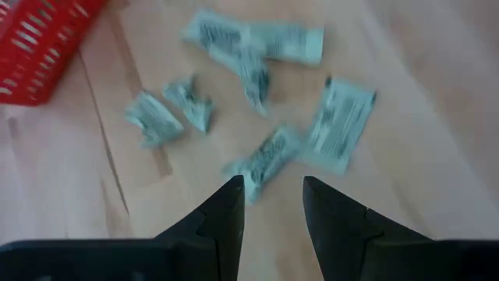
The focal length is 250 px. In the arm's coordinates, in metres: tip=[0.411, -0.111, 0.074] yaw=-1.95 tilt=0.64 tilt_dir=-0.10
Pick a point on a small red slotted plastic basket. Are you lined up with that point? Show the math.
Small red slotted plastic basket: pixel (44, 24)
Spot straight below the gripper: (285, 195)
Gap right in the picture ≈ -0.173 m
Gap up in the picture ≈ 0.125 m
Picture right, in the arm's axes = (cos(yaw), sin(yaw)) = (cos(-1.95), sin(-1.95)) = (-0.370, -0.929)
Picture up, in the arm's axes = (-sin(yaw), cos(yaw)) = (0.929, -0.370)
Move = gap right × picture right + gap up × picture up = -0.173 × (-0.370, -0.929) + 0.125 × (0.929, -0.370) = (0.180, 0.114) m
Goal = tip + move = (0.411, -0.111) + (0.180, 0.114) = (0.591, 0.003) m
Distance to move = √(0.180² + 0.114²) = 0.213 m
Lined up (within 0.02 m)? 0.213 ≥ 0.02, so no
